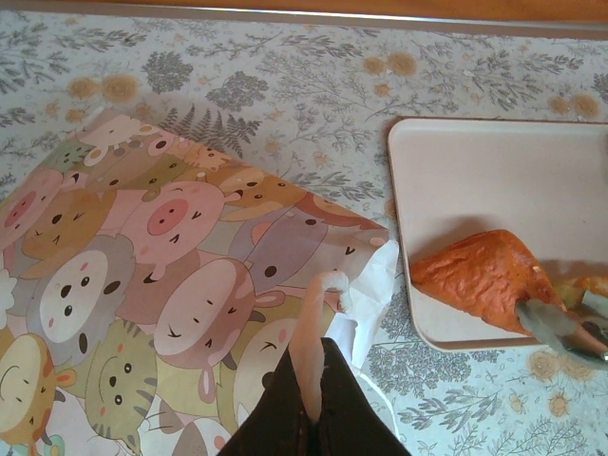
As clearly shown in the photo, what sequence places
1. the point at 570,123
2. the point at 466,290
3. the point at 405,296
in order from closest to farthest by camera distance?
1. the point at 466,290
2. the point at 405,296
3. the point at 570,123

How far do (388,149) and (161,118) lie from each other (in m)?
0.265

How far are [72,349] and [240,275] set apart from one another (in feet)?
0.298

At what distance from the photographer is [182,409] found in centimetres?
14.6

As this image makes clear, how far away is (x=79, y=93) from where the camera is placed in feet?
1.386

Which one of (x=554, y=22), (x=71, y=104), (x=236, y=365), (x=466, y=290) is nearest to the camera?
(x=236, y=365)

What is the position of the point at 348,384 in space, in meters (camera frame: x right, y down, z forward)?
(0.008, 0.028, 0.066)

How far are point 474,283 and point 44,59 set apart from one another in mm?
540

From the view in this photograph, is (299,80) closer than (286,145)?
No

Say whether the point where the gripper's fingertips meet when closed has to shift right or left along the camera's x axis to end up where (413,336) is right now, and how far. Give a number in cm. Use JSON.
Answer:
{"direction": "right", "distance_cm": 10.9}

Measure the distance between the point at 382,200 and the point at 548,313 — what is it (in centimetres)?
19.2

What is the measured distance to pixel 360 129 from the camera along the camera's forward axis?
450 millimetres

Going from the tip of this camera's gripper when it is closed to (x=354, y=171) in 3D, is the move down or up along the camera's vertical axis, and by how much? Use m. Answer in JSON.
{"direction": "up", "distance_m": 0.097}

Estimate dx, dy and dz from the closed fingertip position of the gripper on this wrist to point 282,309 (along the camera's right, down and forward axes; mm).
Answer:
(-10, 0, 53)

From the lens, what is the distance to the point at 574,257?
0.422 meters

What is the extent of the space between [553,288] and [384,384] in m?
0.187

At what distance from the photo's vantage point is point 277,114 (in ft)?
1.455

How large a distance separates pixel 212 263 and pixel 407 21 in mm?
501

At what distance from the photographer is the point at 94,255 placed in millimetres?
199

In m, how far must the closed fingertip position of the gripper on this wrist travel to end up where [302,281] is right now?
0.058

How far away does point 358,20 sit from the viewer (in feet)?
1.676

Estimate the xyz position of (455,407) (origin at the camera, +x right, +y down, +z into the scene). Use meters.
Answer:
(0.146, 0.175, 0.356)

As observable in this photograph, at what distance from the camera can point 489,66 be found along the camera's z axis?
50.8 centimetres

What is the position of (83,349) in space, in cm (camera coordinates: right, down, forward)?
(-10.4, 5.7, 17.3)

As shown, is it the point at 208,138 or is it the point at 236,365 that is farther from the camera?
the point at 208,138

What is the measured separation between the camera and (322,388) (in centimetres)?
6.6

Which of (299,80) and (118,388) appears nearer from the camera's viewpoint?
(118,388)
